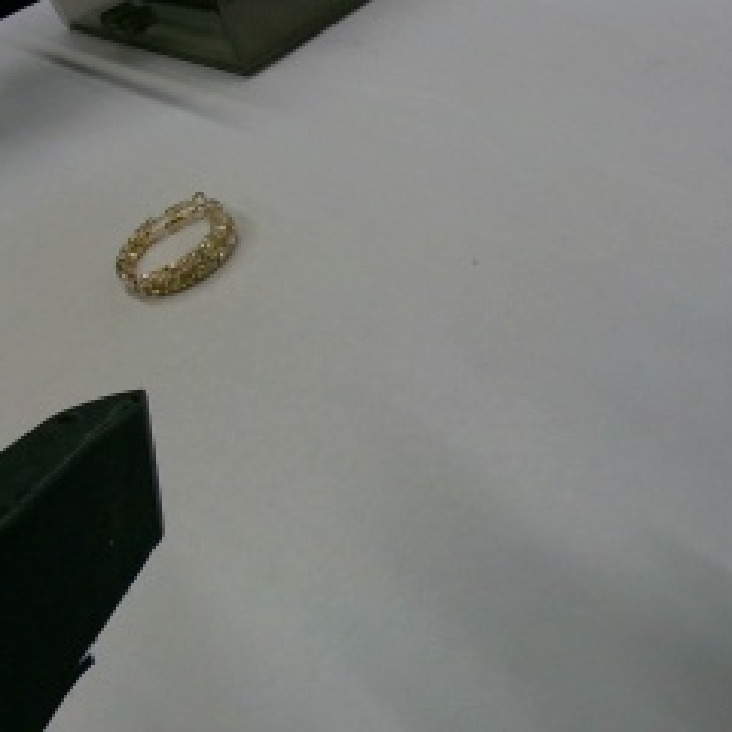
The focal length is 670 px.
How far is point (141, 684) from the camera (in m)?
0.135
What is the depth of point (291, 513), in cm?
15.4
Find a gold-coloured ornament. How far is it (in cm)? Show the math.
Position in the image: (205, 257)
Edge pixels: (122, 281), (230, 217)
Size in pixels = √((230 - 122)² + (281 - 217)²) = 126 px
Real size ≈ 4.3 cm
Distance from the camera = focal length · real size / size in pixels = 670 · 4.3 / 126 = 22.9 cm
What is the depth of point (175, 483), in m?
0.168
